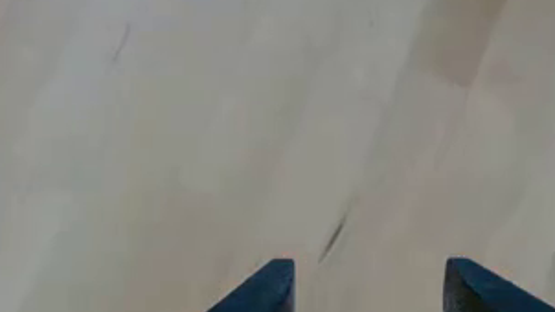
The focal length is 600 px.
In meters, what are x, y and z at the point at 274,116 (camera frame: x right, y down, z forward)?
(-0.001, -0.024, 0.368)

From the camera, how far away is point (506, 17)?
398mm

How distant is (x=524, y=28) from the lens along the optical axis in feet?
1.305

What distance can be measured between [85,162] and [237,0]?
0.135m

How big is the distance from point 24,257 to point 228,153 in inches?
5.05

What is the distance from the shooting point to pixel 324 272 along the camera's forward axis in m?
0.356

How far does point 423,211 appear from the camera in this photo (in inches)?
14.54

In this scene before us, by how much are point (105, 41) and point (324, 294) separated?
0.200 m

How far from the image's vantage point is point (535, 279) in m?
0.371

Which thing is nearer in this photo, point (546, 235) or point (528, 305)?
point (528, 305)

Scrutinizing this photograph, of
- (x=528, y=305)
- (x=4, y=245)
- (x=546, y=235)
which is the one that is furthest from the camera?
(x=546, y=235)

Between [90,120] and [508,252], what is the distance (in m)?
0.270

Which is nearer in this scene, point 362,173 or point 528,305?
point 528,305

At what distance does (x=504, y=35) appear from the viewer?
0.395 meters

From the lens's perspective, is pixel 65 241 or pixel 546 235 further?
pixel 546 235

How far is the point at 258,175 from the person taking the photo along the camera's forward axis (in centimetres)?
36.1

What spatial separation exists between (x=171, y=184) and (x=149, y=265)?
0.048 m

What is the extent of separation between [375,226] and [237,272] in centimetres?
8.9

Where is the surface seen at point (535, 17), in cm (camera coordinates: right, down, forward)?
(17.7, -9.5, 40.1)

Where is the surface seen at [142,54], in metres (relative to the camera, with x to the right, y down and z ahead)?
(-0.080, -0.061, 0.364)

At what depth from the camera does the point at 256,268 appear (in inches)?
13.85

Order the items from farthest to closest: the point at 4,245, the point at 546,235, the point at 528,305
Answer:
the point at 546,235 > the point at 4,245 > the point at 528,305

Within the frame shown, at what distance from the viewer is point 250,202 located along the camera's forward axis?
357 mm
